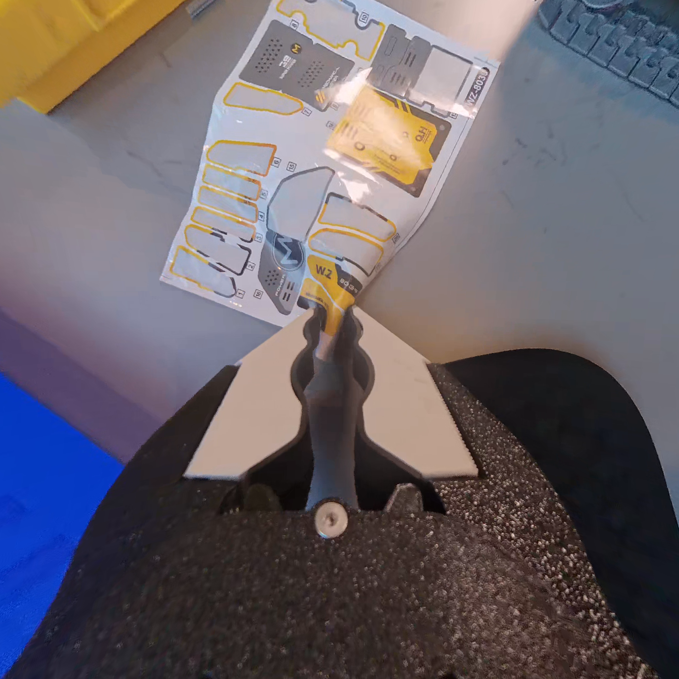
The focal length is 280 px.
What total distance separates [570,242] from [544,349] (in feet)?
0.20

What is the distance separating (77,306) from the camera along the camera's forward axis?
15.9 centimetres

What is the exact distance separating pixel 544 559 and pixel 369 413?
44 millimetres

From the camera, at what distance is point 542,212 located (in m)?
0.15

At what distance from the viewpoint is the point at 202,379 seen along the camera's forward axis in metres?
0.15

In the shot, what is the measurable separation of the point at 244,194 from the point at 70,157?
4.10 inches

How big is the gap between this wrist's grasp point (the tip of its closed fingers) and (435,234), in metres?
0.07

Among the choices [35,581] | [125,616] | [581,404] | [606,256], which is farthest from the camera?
[606,256]

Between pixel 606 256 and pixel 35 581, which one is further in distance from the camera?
pixel 606 256

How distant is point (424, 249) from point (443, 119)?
0.07 m

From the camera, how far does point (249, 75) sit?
0.532ft

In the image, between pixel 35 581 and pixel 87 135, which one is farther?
pixel 87 135

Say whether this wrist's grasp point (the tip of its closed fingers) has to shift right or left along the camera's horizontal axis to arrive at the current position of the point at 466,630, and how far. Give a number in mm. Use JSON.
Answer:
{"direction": "right", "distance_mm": 18}

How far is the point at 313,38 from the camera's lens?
16.2 cm

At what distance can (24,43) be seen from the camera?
0.418ft

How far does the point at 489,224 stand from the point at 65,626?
196 mm

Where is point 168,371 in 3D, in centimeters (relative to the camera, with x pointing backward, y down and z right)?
(-15.6, 1.8, -9.4)

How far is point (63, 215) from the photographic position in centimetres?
16.2

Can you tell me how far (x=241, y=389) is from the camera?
86 millimetres

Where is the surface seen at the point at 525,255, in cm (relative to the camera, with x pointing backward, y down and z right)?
(-15.2, -4.5, 10.0)

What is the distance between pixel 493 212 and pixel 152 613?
0.628 ft

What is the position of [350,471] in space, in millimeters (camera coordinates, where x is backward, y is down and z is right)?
(-150, 69, 6)

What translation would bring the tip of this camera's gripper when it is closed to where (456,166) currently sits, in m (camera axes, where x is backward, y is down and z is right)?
(-0.003, -0.080, 0.064)

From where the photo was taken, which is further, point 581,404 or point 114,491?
point 581,404

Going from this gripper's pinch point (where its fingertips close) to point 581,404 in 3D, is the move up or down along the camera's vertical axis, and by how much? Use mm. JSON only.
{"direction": "down", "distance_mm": 44}

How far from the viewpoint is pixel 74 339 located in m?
0.16

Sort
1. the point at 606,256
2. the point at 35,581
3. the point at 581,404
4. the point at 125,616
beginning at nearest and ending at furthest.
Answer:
the point at 125,616 < the point at 35,581 < the point at 581,404 < the point at 606,256
